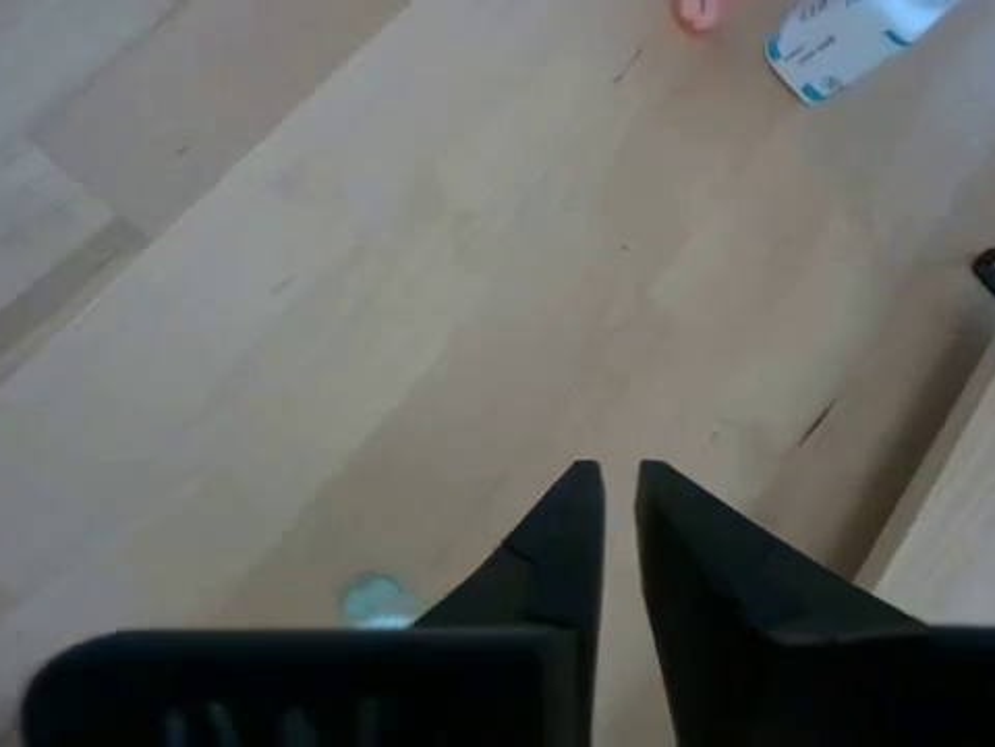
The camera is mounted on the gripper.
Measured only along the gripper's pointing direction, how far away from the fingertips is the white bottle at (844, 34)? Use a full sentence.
Projected onto the approach axis, the distance from the fingertips to the white bottle at (844, 34) comes to 198 mm.
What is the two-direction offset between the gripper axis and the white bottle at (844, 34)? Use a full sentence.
The in-plane displacement from the gripper axis to the white bottle at (844, 34) amounts to 105 mm to the right and 94 mm up.
